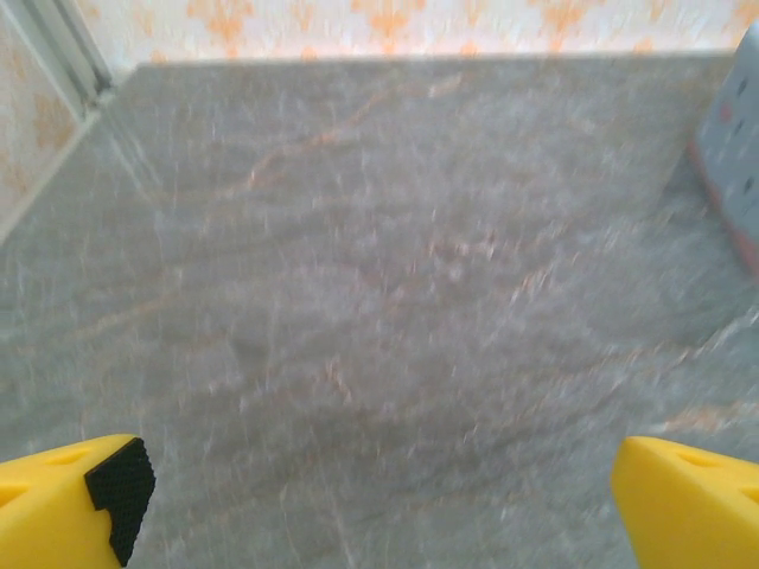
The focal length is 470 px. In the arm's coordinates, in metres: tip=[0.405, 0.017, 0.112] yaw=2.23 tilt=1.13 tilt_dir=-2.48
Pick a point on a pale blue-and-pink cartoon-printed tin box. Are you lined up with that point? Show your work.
Pale blue-and-pink cartoon-printed tin box: pixel (738, 142)
Spot straight below the gripper: (390, 549)
Error right in the image ~ 0.191 m
Error up in the image ~ 0.182 m
Image right, in the arm's axes = (cos(yaw), sin(yaw)) = (cos(2.23), sin(2.23)) = (-0.612, 0.790)
Image up, in the arm's axes = (-sin(yaw), cos(yaw)) = (-0.790, -0.612)
Move = error right * image right + error up * image up = 0.191 * (-0.612, 0.790) + 0.182 * (-0.790, -0.612) = (-0.261, 0.040) m
New position = tip + move = (0.405, 0.017) + (-0.261, 0.040) = (0.144, 0.057) m
Length of the move = sqrt((-0.261)**2 + 0.040**2) = 0.264 m
Lined up (within 0.02 m)? 0.264 >= 0.02, so no
